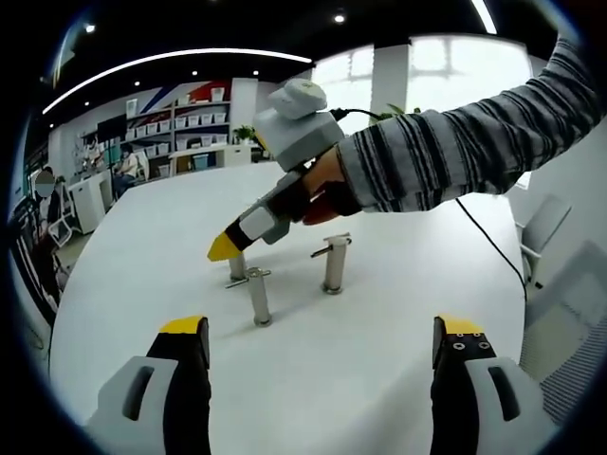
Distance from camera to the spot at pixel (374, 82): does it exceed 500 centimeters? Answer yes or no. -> no
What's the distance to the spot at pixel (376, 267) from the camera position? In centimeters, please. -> Looks like 27.0 centimeters.
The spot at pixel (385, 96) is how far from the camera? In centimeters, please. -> The spot at pixel (385, 96) sits about 235.9 centimeters away.
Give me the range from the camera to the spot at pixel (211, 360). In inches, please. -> Its depth is about 5.1 inches.
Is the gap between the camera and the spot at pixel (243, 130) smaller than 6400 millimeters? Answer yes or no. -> yes
